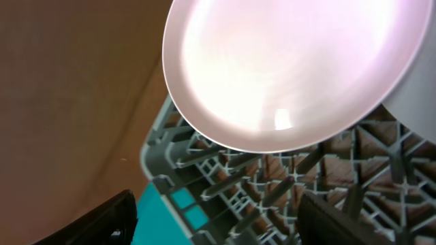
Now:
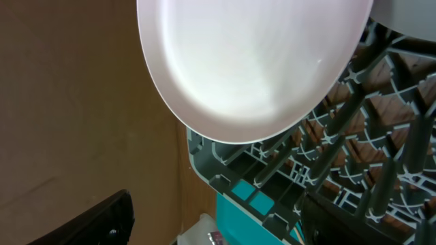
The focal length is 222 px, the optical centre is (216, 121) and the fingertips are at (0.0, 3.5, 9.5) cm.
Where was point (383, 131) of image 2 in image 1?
[325, 187]
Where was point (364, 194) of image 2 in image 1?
[288, 237]
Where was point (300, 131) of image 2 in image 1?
[258, 163]
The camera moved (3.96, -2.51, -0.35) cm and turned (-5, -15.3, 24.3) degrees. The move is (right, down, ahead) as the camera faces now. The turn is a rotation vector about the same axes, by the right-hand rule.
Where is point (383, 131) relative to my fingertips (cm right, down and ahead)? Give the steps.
In image 1: (325, 187)
Lens distortion: small
With the camera's turn undone = (325, 187) rotated by (5, 15.3, -24.3) degrees = (427, 104)
Disparity in x = 427 - 383 = 44 px
Pixels from centre = 427 - 216 = 211 px
Depth = (focal length * move right - pixels from centre * move ahead) / disparity = (222 * 3.96 - 211 * (-0.35)) / 44 = (879.12 - (-73.85)) / 44 = 952.97 / 44 = 21.7 cm
Right of the camera ~ 16.6 cm
Down from the camera ~ 0.9 cm
From the fingertips = (right, down, depth) - fingertips = (16.6, 0.9, 21.7) - (0.0, 3.5, 9.5) = (16.6, -2.6, 12.2) cm
Between the fingers? no
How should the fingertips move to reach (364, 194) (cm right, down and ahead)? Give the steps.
In image 1: (288, 237)
Lens distortion: small
With the camera's turn undone = (288, 237) rotated by (5, 15.3, -24.3) degrees = (401, 173)
Disparity in x = 401 - 364 = 37 px
Pixels from centre = 401 - 216 = 185 px
Depth = (focal length * move right - pixels from centre * move ahead) / disparity = (222 * 3.96 - 185 * (-0.35)) / 37 = (879.12 - (-64.75)) / 37 = 943.87 / 37 = 25.5 cm
Right of the camera ~ 17.2 cm
Down from the camera ~ 8.5 cm
From the fingertips = (right, down, depth) - fingertips = (17.2, 8.5, 25.5) - (0.0, 3.5, 9.5) = (17.2, 5.0, 16.0) cm
Between the fingers? no
